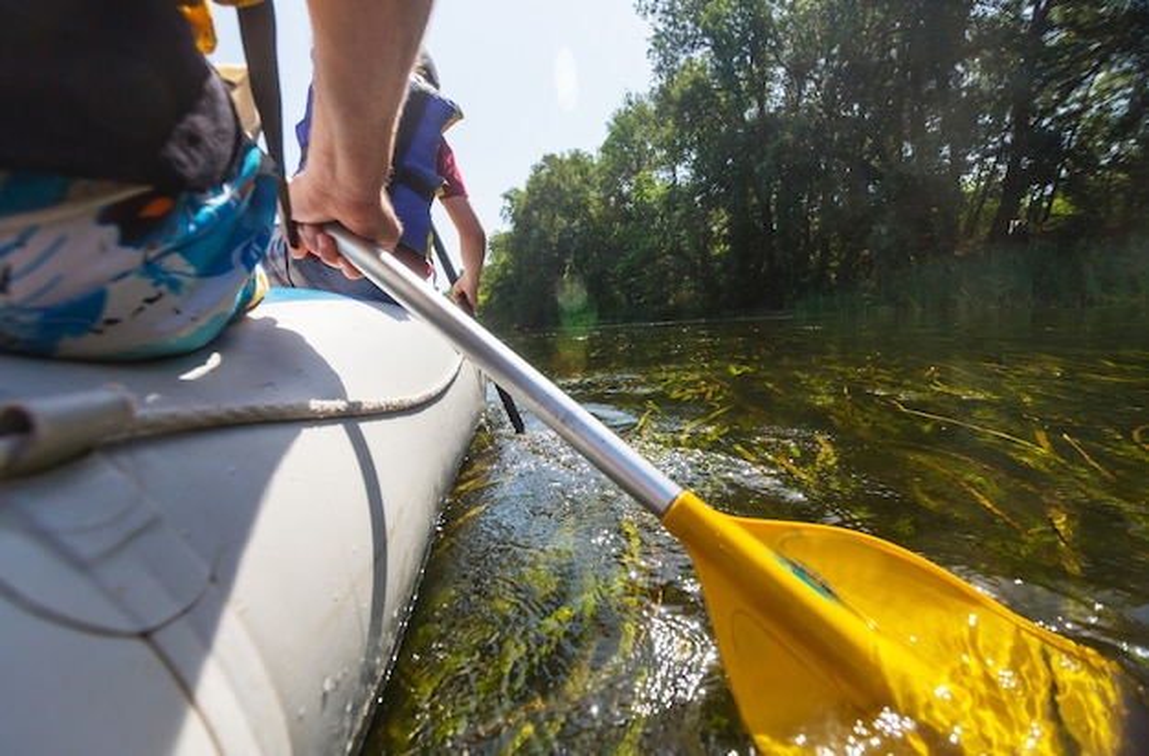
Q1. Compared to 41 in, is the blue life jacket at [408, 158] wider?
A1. no

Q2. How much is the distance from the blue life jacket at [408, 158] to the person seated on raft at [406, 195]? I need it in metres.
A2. I'd say 0.101 m.

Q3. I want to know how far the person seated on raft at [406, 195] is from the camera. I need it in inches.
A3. Approximately 77.6 in.

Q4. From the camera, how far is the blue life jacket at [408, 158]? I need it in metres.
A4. The camera is 1.937 m from the blue life jacket at [408, 158].

